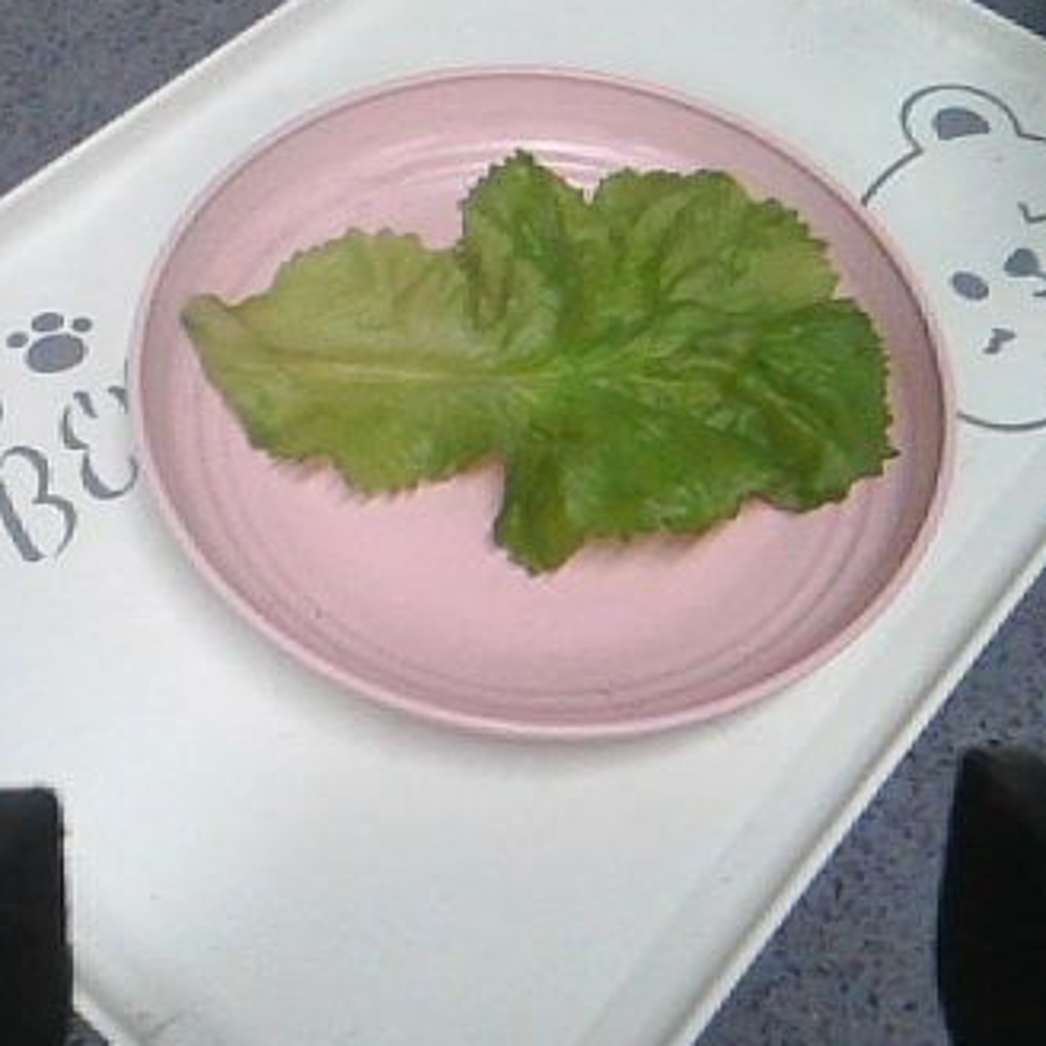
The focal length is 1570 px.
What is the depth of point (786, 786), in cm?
35.1
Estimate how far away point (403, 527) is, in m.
0.386
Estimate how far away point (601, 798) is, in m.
0.347
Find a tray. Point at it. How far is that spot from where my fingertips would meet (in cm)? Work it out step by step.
Where the fingertips would meet: pixel (499, 868), depth ≈ 12.0 cm
Tray: pixel (409, 955), depth ≈ 32.6 cm
Forward = object depth - fingertip depth = 32.6 - 12.0 = 20.6 cm
Right of the fingertips ≈ -1.8 cm
Down from the fingertips ≈ 6.9 cm
Distance = sqrt(forward^2 + right^2 + down^2) = sqrt(20.6^2 + (-1.8)^2 + 6.9^2) = 21.8 cm
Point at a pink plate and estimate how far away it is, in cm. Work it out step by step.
Position in the image: (393, 597)
Edge pixels: (135, 403), (951, 403)
Size in the image = 951 - 135 = 816 px
Real size ≈ 20.4 cm
Depth = focal length * real size / size in the image = 1570 * 20.4 / 816 = 39.2 cm
